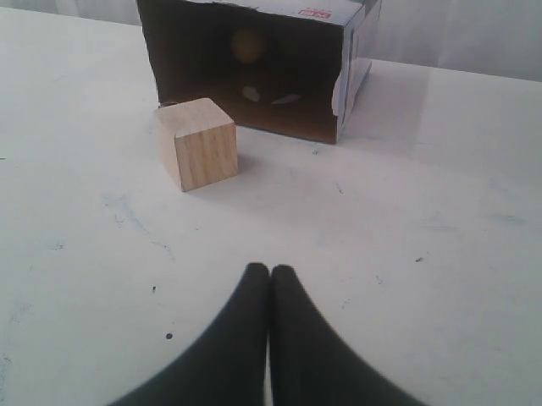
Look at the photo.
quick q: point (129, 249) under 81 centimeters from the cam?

Yes

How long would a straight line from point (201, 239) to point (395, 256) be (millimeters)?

159 millimeters

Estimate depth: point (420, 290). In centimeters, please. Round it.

31 centimeters

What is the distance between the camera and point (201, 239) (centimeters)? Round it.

35 centimeters

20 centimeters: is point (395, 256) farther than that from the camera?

Yes

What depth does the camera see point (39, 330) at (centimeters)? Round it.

28 centimeters

